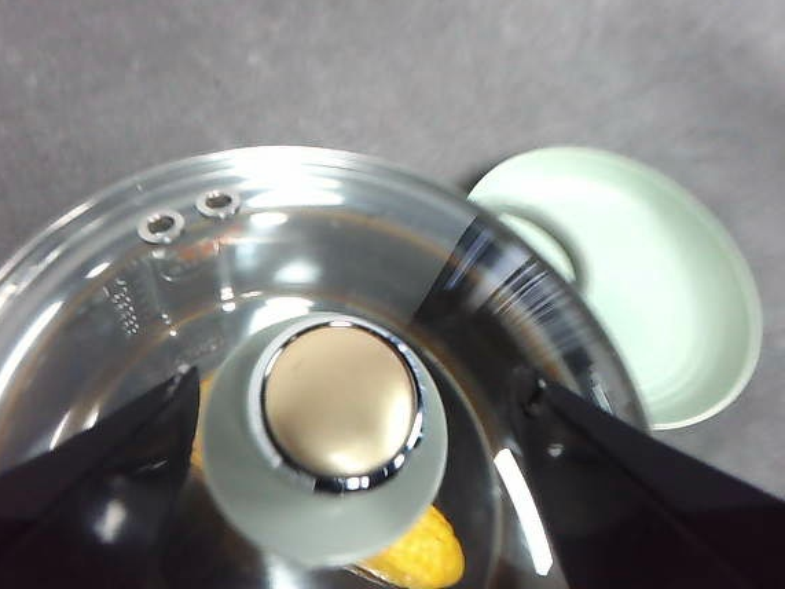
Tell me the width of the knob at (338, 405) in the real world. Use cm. ~3.9 cm
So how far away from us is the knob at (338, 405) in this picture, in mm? ~157 mm
